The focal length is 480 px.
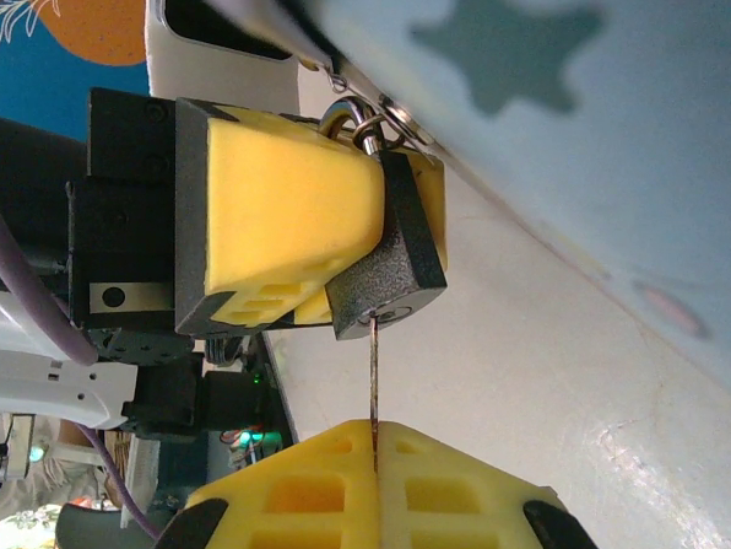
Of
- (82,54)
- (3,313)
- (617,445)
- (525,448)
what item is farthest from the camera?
(82,54)

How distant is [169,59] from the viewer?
146 mm

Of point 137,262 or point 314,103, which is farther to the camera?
point 314,103

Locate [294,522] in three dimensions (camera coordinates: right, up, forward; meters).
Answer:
(-0.009, -0.031, 0.060)

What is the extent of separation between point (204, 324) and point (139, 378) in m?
0.377

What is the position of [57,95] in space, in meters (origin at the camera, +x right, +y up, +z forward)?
(-0.388, 0.225, 0.602)

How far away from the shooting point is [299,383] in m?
0.447

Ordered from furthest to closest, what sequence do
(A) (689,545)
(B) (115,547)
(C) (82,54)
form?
(B) (115,547)
(C) (82,54)
(A) (689,545)

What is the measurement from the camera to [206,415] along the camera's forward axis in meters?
0.474

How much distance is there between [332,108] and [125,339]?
20.0cm

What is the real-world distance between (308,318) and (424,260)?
0.050m

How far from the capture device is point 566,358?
17.9 centimetres

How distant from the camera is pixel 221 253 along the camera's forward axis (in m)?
0.090

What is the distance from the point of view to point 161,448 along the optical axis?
2.427 feet

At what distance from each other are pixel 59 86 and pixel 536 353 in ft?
2.173

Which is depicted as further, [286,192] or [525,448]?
[525,448]

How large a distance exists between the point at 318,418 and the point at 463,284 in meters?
0.208

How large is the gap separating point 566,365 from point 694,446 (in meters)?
0.050

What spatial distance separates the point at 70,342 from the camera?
14.1 centimetres

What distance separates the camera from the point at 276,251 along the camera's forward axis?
0.289 ft

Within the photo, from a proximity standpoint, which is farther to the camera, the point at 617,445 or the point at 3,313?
the point at 3,313

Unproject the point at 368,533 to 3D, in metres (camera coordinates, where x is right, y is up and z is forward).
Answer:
(0.000, -0.031, 0.057)

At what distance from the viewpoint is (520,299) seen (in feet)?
0.669
